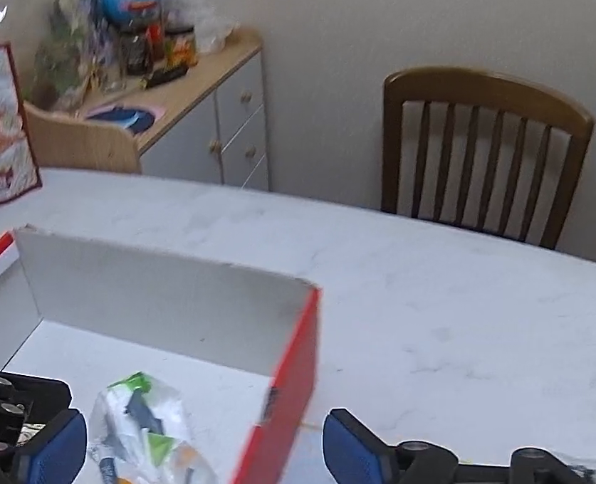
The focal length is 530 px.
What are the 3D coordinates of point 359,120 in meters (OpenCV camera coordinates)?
(0.150, -0.287, 1.244)

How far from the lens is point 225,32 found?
1102mm

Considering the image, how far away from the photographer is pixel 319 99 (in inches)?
48.74

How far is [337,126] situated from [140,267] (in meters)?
0.938

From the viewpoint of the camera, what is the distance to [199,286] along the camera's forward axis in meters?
0.396

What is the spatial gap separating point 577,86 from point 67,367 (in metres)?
1.133

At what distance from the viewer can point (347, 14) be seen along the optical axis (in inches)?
43.39

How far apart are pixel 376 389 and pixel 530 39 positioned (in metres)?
0.932

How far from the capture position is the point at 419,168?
115.2 centimetres

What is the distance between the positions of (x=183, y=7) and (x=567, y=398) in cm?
105.4

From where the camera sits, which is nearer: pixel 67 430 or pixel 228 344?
pixel 67 430

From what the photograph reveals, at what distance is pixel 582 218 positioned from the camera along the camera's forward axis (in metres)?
1.201

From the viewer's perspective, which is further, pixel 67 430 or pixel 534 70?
pixel 534 70

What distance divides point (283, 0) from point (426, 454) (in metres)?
1.183

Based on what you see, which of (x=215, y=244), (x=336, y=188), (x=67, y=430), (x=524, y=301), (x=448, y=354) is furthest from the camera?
(x=336, y=188)

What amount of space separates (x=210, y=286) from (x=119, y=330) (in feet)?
0.396

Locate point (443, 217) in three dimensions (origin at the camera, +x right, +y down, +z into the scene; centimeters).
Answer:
(34.3, -6.1, 121.8)

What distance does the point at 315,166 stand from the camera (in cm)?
134.4

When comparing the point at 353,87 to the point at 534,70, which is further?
the point at 353,87

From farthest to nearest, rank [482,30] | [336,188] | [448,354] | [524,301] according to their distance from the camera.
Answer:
[336,188], [482,30], [524,301], [448,354]

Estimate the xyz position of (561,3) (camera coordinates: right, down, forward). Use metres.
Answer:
(0.576, -0.507, 0.953)

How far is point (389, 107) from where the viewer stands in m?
1.064

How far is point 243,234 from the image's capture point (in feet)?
1.955
